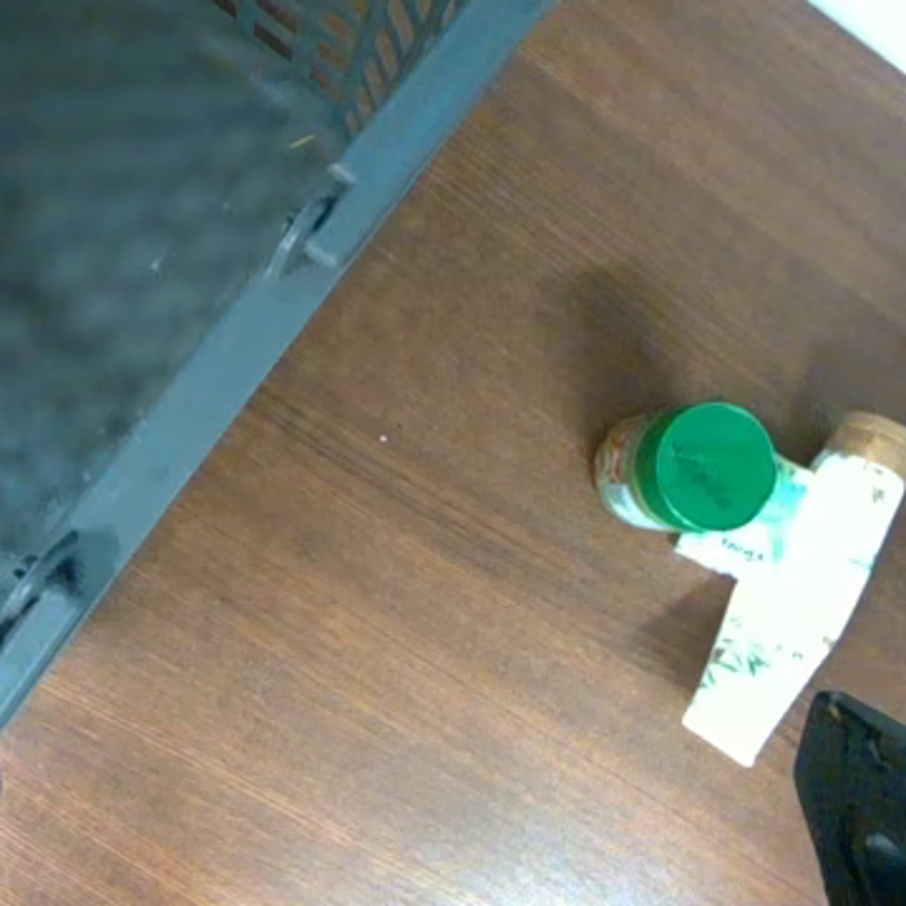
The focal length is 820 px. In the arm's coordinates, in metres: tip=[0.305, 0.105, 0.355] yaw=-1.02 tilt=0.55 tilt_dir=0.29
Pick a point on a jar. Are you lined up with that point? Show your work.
Jar: at (688, 466)
Spot straight below the gripper: (296, 560)
Offset right in the image: about 0.189 m
Offset up in the image: about 0.052 m
Image right, in the arm's axes = (cos(yaw), sin(yaw)) = (cos(-1.02), sin(-1.02)) = (0.523, -0.852)
Image up, in the arm's axes = (-sin(yaw), cos(yaw)) = (0.852, 0.523)
Move = offset right * image right + offset up * image up = 0.189 * (0.523, -0.852) + 0.052 * (0.852, 0.523) = (0.143, -0.134) m
Goal = tip + move = (0.305, 0.105) + (0.143, -0.134) = (0.448, -0.029) m
Distance to move = sqrt(0.143^2 + (-0.134)^2) = 0.196 m
Lined up (within 0.02 m)? 0.196 >= 0.02, so no
